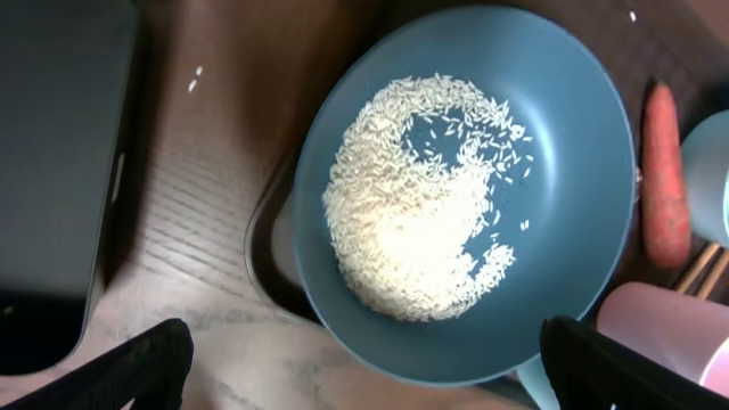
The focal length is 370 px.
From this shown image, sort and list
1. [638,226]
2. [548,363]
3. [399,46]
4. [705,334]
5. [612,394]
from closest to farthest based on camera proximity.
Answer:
[612,394] → [548,363] → [399,46] → [705,334] → [638,226]

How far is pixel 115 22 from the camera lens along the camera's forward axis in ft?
0.576

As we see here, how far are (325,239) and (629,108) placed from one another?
0.237 metres

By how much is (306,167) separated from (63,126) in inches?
4.82

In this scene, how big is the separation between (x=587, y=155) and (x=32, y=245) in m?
0.312

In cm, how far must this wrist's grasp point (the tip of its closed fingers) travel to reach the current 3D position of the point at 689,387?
6.4

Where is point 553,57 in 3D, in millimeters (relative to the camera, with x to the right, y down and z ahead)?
(102, -82, 203)

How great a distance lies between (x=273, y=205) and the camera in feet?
0.701

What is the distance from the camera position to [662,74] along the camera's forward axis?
267 millimetres

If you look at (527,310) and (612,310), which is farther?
(612,310)

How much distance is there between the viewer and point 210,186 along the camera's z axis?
0.668 feet

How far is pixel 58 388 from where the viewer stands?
0.197 ft

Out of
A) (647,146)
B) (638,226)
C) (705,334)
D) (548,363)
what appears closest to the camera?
(548,363)

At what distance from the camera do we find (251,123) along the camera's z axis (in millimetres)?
202

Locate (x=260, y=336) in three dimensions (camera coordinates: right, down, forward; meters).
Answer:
(-0.067, 0.081, 0.228)

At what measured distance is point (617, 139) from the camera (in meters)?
0.213

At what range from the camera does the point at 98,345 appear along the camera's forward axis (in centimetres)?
20.5

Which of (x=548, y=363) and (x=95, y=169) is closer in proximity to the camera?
(x=548, y=363)

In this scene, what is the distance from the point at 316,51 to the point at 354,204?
87mm

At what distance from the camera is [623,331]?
26.8 centimetres

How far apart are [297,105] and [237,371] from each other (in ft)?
0.546

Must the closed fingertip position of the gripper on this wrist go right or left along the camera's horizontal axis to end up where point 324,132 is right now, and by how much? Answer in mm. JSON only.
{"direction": "left", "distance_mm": 20}

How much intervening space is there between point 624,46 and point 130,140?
317mm

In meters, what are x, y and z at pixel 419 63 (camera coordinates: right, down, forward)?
(0.028, -0.078, 0.203)

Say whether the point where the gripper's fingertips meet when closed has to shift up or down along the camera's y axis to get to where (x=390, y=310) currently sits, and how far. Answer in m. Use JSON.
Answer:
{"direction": "down", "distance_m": 0.032}

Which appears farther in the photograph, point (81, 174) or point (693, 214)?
point (693, 214)

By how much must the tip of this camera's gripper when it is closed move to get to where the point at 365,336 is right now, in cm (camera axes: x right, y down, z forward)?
(-0.1, 3.8, 10.8)
